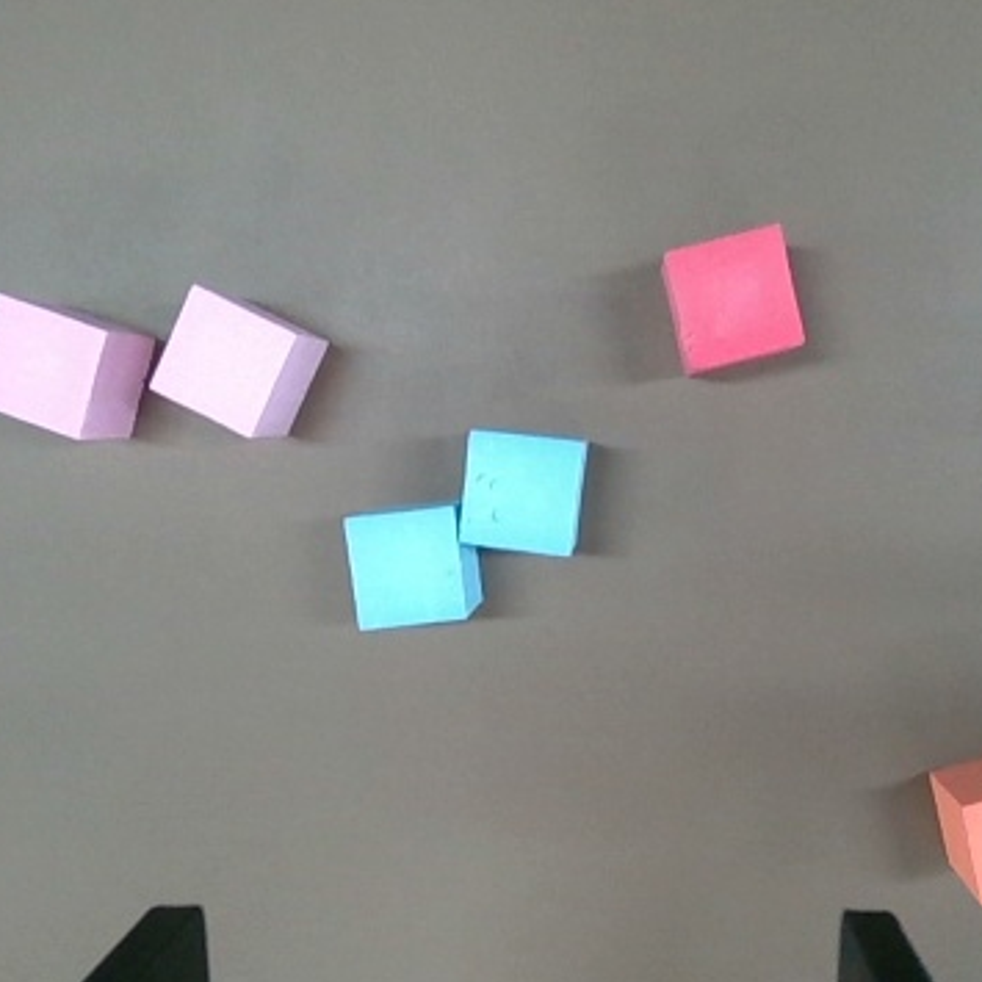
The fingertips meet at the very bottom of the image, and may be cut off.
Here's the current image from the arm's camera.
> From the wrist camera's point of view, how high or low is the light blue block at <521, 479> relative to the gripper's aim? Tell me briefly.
Should be 7.3 cm up.
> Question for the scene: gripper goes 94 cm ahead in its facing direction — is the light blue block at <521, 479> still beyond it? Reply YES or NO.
NO.
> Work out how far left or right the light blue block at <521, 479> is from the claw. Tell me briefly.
My estimate is 2.6 cm to the left.
